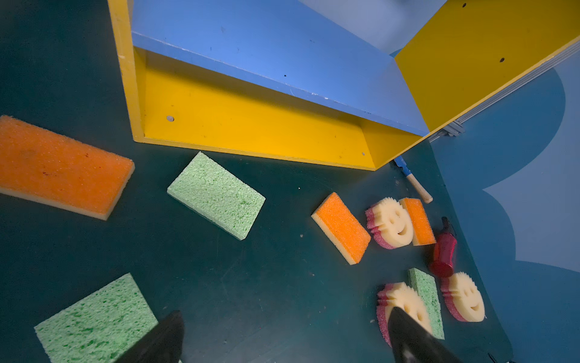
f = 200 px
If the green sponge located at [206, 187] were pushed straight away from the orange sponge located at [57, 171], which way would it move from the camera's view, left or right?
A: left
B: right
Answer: B
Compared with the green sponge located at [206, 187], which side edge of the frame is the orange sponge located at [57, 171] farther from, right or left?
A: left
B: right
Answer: B
